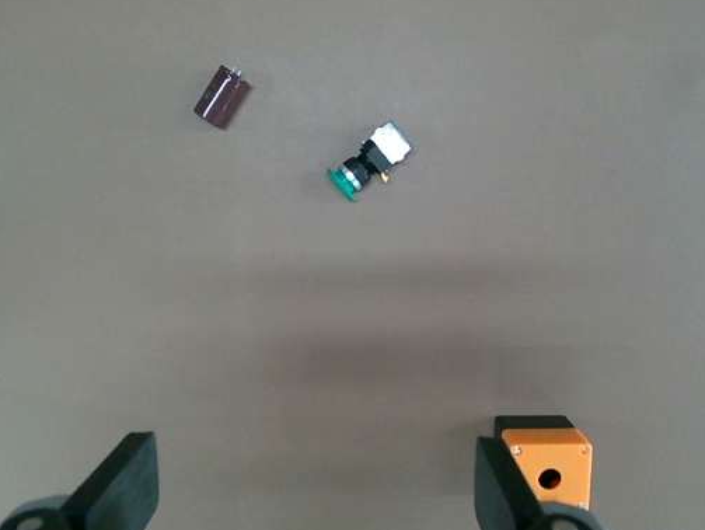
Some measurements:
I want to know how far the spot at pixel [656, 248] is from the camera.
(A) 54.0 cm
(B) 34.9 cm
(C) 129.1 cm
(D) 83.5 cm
A
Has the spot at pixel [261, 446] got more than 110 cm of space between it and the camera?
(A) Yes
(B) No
B
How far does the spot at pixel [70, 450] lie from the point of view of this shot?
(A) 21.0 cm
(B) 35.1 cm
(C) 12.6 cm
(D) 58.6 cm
D
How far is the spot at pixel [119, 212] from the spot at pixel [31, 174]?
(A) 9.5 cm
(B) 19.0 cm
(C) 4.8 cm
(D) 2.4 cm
A
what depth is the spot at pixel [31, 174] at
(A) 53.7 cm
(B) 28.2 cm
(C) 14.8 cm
A
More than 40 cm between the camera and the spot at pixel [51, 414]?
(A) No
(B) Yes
B
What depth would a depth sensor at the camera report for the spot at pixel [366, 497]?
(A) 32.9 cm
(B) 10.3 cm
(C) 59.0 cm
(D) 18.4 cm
C
